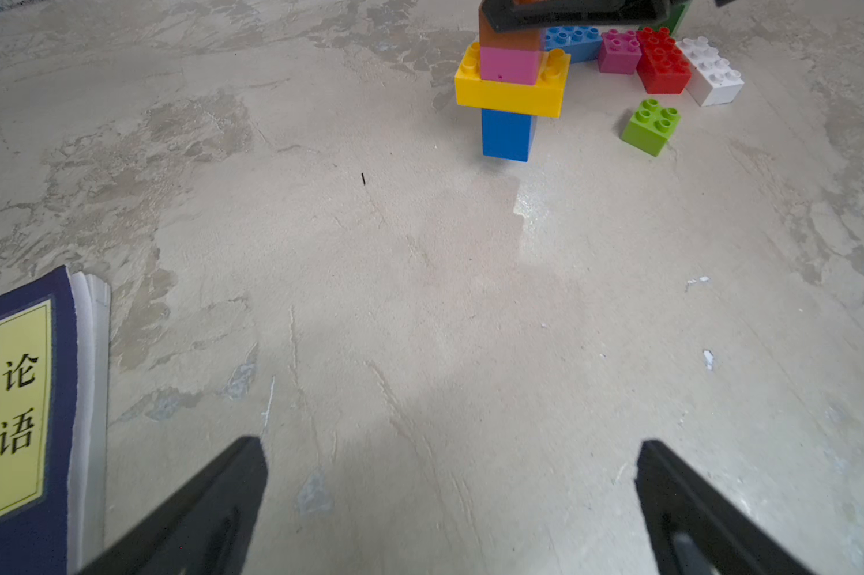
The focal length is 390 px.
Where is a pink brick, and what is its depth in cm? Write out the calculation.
Position in the image: (509, 65)
Opposite edges: (480, 62), (539, 68)
Span in the image = sqrt((539 - 480)^2 + (68 - 62)^2) = 59 px
Physical span: about 3.3 cm
Depth = focal length * physical span / span in the image = 390 * 3.3 / 59 = 21.8 cm
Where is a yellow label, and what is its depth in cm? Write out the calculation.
Position in the image: (17, 413)
Opposite edges: (5, 514), (28, 307)
Span in the image = sqrt((28 - 5)^2 + (514 - 307)^2) = 208 px
Physical span: about 9.2 cm
Depth = focal length * physical span / span in the image = 390 * 9.2 / 208 = 17.2 cm
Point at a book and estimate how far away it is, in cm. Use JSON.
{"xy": [13, 360], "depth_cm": 19.1}
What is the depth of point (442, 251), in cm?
25.1
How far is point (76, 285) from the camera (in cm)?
21.2
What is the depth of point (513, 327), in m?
0.226
